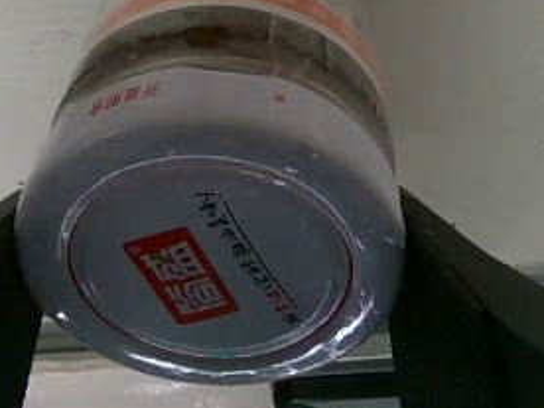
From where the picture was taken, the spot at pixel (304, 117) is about 10.8 centimetres away.
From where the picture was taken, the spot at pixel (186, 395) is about 30.2 centimetres away.
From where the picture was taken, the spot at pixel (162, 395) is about 30.2 centimetres away.
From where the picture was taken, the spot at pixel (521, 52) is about 20.2 centimetres away.
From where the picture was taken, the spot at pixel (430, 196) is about 23.8 centimetres away.
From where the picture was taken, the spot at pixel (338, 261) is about 11.7 centimetres away.
